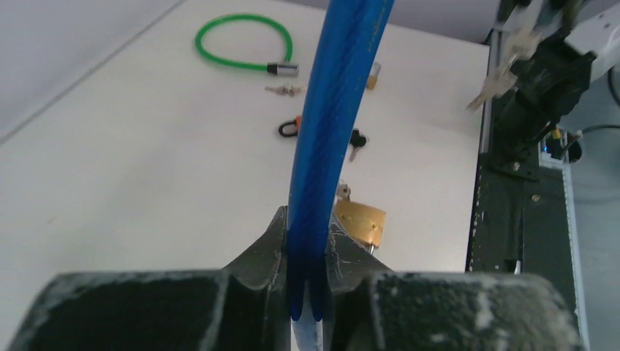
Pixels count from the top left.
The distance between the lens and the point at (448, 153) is 493mm.
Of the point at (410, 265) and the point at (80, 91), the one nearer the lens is the point at (410, 265).
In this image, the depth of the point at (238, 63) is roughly 594mm.
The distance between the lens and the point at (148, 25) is 691mm.
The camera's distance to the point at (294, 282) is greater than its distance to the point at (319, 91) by 24mm.
